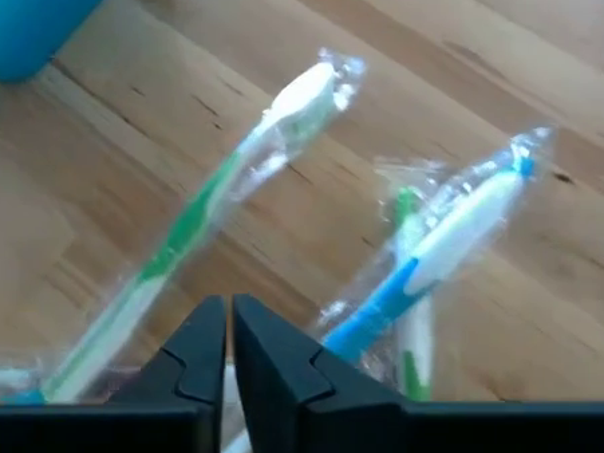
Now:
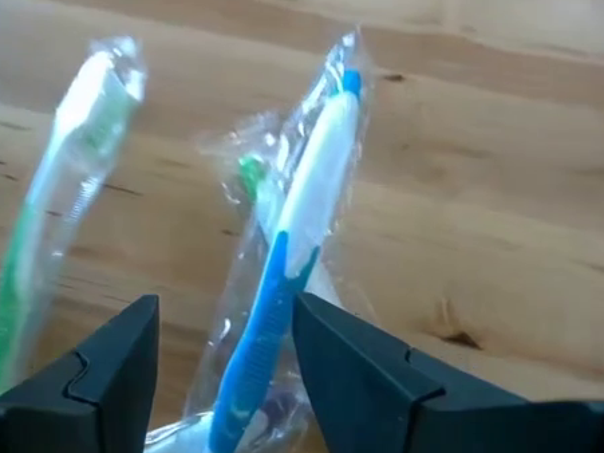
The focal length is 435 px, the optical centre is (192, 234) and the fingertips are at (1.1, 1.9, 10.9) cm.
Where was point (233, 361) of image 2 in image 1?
[336, 332]
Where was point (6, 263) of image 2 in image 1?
[200, 192]
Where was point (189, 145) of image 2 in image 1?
[366, 161]
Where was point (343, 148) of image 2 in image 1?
[494, 215]
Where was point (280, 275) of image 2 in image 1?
[399, 288]
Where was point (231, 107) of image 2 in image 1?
[408, 145]
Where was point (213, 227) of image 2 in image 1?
[356, 232]
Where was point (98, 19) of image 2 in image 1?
[336, 34]
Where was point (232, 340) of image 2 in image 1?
[337, 320]
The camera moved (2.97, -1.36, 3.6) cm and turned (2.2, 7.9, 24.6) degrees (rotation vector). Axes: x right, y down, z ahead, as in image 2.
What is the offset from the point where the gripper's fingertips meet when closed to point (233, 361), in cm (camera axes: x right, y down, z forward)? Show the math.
Match in image 1: (336, 332)
Lens distortion: small
With the camera's turn undone = (336, 332) rotated by (-2.2, -7.9, -24.6) degrees = (304, 291)
Parallax in x = 304 - 233 = 71 px
Pixels from centre = 304 - 192 = 112 px
Depth = (focal length * move right - pixels from centre * move ahead) / parallax = (435 * 2.97 - 112 * 3.6) / 71 = (1291.95 - 403.2) / 71 = 888.75 / 71 = 12.5 cm
Right of the camera = (x - centre x) * depth / focal length = (233 - 192) * 12.5 / 435 = 1.2 cm
Down from the camera = (y - centre y) * depth / focal length = (361 - 234) * 12.5 / 435 = 3.6 cm
From the fingertips = (right, down, depth) - fingertips = (1.2, 3.6, 12.5) - (1.1, 1.9, 10.9) = (0.1, 1.7, 1.6) cm
Between the fingers? no
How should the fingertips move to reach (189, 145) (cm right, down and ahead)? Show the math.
Match in image 1: (366, 161)
Lens distortion: small
With the camera's turn undone = (366, 161) rotated by (-2.2, -7.9, -24.6) degrees = (260, 130)
Parallax in x = 260 - 189 = 71 px
Pixels from centre = 260 - 192 = 68 px
Depth = (focal length * move right - pixels from centre * move ahead) / parallax = (435 * 2.97 - 68 * 3.6) / 71 = (1291.95 - 244.8) / 71 = 1047.15 / 71 = 14.7 cm
Right of the camera = (x - centre x) * depth / focal length = (189 - 192) * 14.7 / 435 = -0.1 cm
Down from the camera = (y - centre y) * depth / focal length = (145 - 234) * 14.7 / 435 = -3.0 cm
From the fingertips = (right, down, depth) - fingertips = (-0.1, -3.0, 14.7) - (1.1, 1.9, 10.9) = (-1.2, -4.9, 3.8) cm
Between the fingers? no
